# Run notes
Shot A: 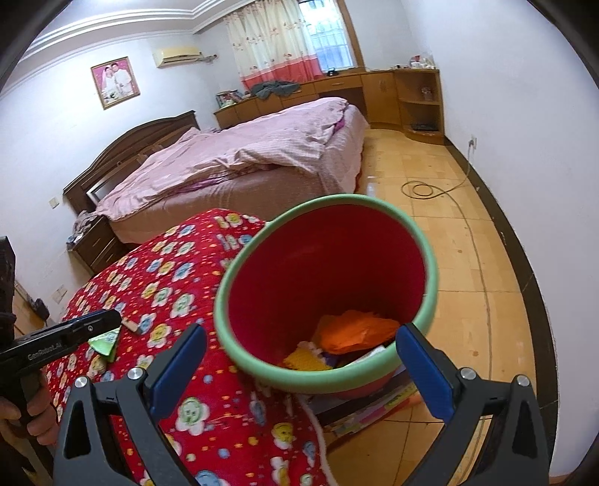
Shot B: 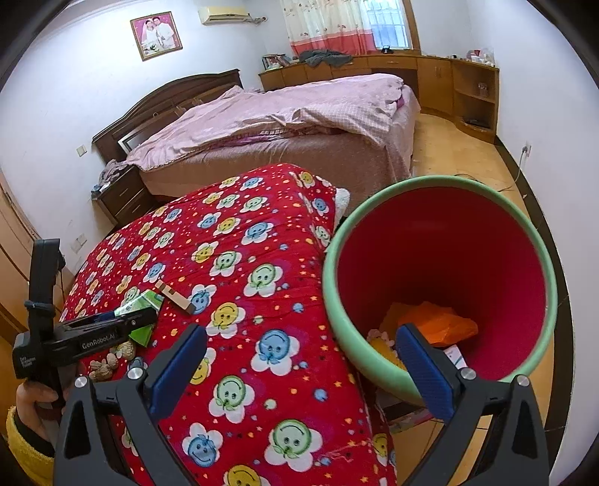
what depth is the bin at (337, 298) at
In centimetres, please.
The camera is 17.3 centimeters from the bin at (337, 298).
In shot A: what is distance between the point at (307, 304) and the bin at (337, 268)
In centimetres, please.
Around 9.0 centimeters.
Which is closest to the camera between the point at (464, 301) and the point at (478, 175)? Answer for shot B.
The point at (464, 301) is closer to the camera.
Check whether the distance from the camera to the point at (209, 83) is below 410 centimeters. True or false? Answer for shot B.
True
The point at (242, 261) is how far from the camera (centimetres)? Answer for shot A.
The camera is 29.5 centimeters from the point at (242, 261).
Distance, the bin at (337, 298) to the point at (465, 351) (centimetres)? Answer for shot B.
About 28.4 centimeters, straight-line.
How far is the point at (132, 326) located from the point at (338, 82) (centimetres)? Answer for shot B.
approx 210.4 centimeters
